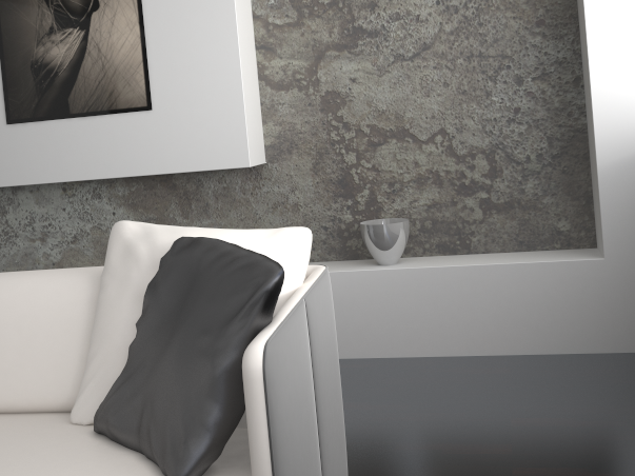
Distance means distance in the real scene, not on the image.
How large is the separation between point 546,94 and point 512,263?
2.53 ft

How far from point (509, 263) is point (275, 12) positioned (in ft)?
5.10

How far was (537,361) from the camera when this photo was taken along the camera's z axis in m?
3.88

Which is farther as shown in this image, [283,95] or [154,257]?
[283,95]

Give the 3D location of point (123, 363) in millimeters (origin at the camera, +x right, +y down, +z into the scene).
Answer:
(-471, 304, 2257)

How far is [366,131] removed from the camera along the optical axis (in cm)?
427

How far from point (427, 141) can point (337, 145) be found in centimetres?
41

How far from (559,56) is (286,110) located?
1.24 metres

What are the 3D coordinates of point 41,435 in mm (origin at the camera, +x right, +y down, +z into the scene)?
(-653, 466, 2202)

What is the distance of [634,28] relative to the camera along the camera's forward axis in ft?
12.2

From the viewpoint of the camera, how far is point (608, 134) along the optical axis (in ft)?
12.5

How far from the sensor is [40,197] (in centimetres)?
463

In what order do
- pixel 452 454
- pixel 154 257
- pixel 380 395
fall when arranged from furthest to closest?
pixel 380 395 > pixel 452 454 > pixel 154 257

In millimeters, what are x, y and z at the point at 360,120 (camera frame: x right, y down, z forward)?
(199, -542, 4266)

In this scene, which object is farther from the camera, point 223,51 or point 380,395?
point 223,51

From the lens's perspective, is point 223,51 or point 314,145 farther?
point 314,145

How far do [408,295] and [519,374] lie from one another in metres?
0.58

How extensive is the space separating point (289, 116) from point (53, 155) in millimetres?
1129

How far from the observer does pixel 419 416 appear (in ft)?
10.9

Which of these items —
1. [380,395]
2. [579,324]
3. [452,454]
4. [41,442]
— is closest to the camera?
[41,442]

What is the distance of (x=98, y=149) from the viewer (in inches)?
167

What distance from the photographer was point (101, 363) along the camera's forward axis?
2.29 meters

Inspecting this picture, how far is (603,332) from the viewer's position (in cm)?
392
